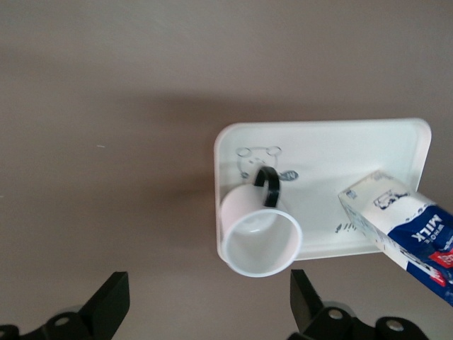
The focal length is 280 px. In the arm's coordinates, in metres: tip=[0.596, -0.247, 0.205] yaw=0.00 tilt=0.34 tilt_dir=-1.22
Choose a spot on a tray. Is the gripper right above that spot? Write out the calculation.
Tray: pixel (319, 145)
Going straight down, the gripper lands at: (200, 157)
Error right in the image ≈ 0.164 m
Error up in the image ≈ 0.006 m
Image right, in the arm's axes = (cos(yaw), sin(yaw)) = (cos(0.00), sin(0.00)) = (1.000, 0.000)
Image up, in the arm's axes = (-sin(yaw), cos(yaw)) = (0.000, 1.000)
Move = error right × image right + error up × image up = 0.164 × (1.000, 0.000) + 0.006 × (0.000, 1.000) = (0.164, 0.006) m
New position = tip + move = (0.596, -0.247) + (0.164, 0.006) = (0.760, -0.241) m
Length of the move = √(0.164² + 0.006²) = 0.164 m
Lined up (within 0.02 m)? 0.164 ≥ 0.02, so no
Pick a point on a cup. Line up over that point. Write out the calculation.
Cup: pixel (258, 236)
Going straight down, the gripper lands at: (200, 157)
Error right in the image ≈ 0.079 m
Error up in the image ≈ -0.129 m
Image right, in the arm's axes = (cos(yaw), sin(yaw)) = (cos(0.00), sin(0.00)) = (1.000, 0.000)
Image up, in the arm's axes = (-sin(yaw), cos(yaw)) = (0.000, 1.000)
Move = error right × image right + error up × image up = 0.079 × (1.000, 0.000) + (-0.129) × (0.000, 1.000) = (0.079, -0.129) m
New position = tip + move = (0.596, -0.247) + (0.079, -0.129) = (0.675, -0.376) m
Length of the move = √(0.079² + (-0.129)²) = 0.151 m
Lined up before moving (within 0.02 m)? 0.151 ≥ 0.02, so no
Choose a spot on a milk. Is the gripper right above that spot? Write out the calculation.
Milk: pixel (403, 227)
Going straight down, the gripper lands at: (200, 157)
Error right in the image ≈ 0.219 m
Error up in the image ≈ -0.057 m
Image right, in the arm's axes = (cos(yaw), sin(yaw)) = (cos(0.00), sin(0.00)) = (1.000, 0.000)
Image up, in the arm's axes = (-sin(yaw), cos(yaw)) = (0.000, 1.000)
Move = error right × image right + error up × image up = 0.219 × (1.000, 0.000) + (-0.057) × (0.000, 1.000) = (0.219, -0.057) m
New position = tip + move = (0.596, -0.247) + (0.219, -0.057) = (0.815, -0.304) m
Length of the move = √(0.219² + (-0.057)²) = 0.226 m
Lined up (within 0.02 m)? 0.226 ≥ 0.02, so no
